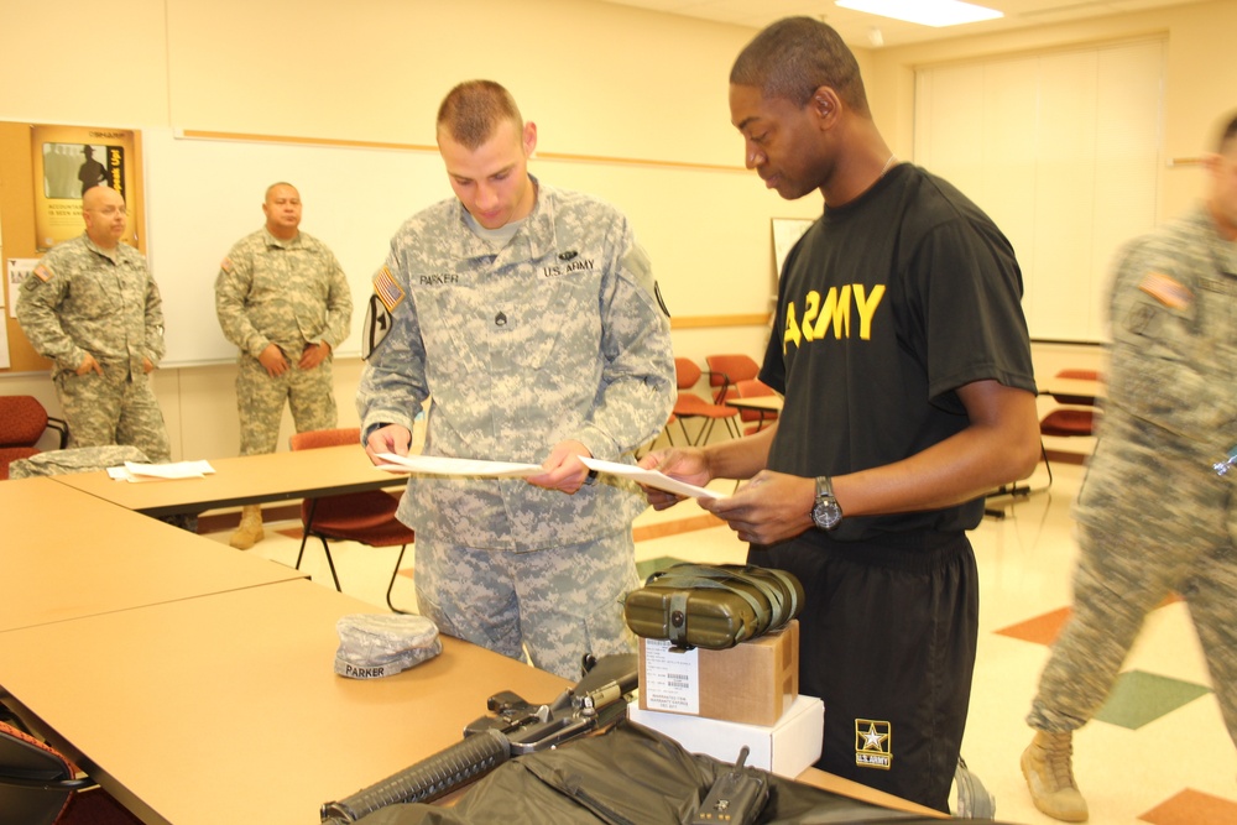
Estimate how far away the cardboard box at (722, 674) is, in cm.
141.1
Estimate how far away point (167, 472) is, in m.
3.93
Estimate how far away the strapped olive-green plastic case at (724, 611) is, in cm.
142.3
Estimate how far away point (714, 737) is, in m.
1.41
